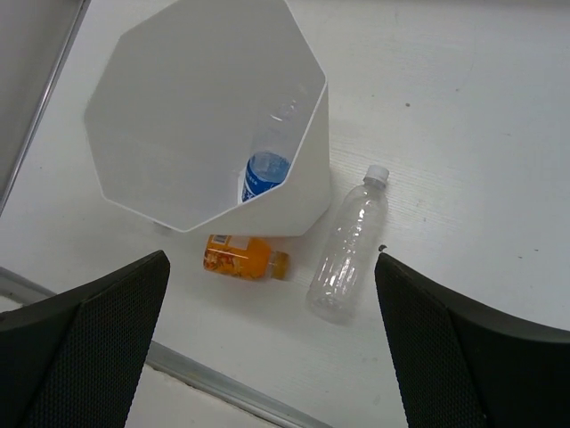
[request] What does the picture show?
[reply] Dark gripper fingers are open above a white surface with a clear bottle, an orange bottle, and a white container that has a blue-labelled bottle inside.
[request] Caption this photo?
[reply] A white octagonal container and several plastic bottles sit on a white surface beneath a robot gripper.
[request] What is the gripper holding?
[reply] Nothing
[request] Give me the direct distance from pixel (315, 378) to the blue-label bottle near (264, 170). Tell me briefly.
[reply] Just about 30cm.
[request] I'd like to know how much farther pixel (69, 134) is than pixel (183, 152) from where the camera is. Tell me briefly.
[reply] Close to 27cm.
